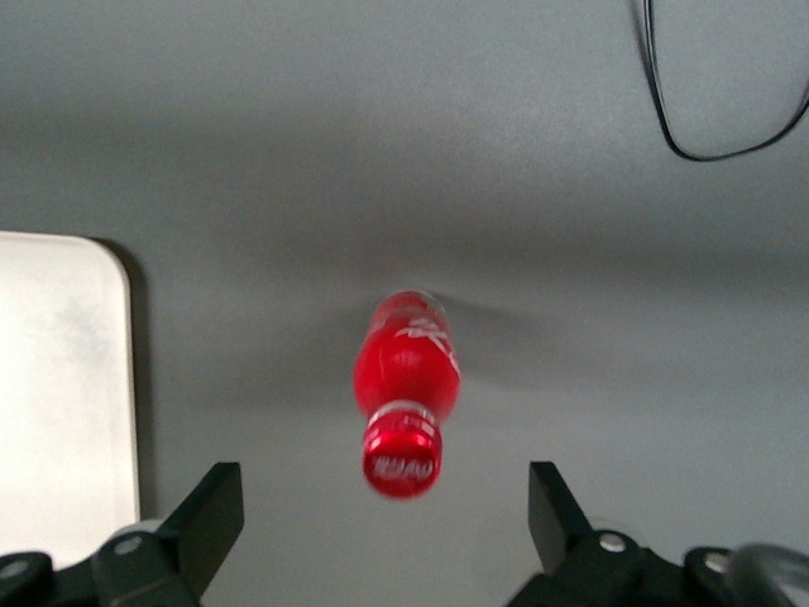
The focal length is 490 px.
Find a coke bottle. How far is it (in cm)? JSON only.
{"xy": [406, 372], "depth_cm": 20.9}
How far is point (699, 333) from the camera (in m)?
0.336
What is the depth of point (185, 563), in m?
0.107
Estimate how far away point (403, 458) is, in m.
0.160
